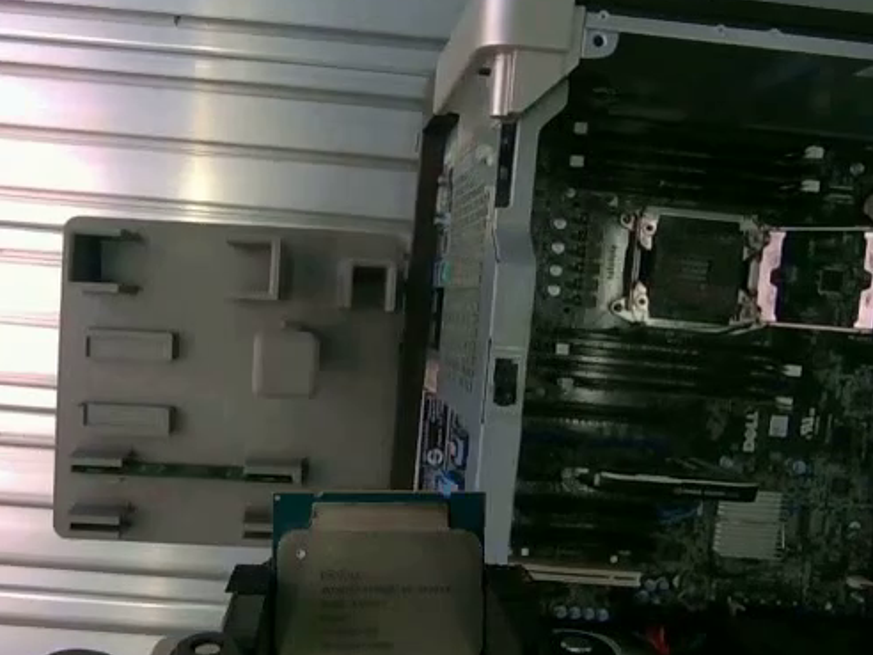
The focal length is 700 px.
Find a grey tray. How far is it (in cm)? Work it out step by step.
Location: (215, 387)
Edge pixels: (58, 377), (396, 393)
Span in the image = √((396 − 58)² + (393 − 377)²) = 338 px
True span ≈ 21.6 cm
Distance = focal length × true span / span in the image = 700 × 21.6 / 338 = 44.7 cm
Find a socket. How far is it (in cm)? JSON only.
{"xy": [692, 268], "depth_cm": 44.3}
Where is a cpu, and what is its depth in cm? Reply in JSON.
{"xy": [377, 607], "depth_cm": 14.1}
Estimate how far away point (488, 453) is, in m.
0.29
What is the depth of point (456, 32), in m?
0.34
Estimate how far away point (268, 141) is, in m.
0.45
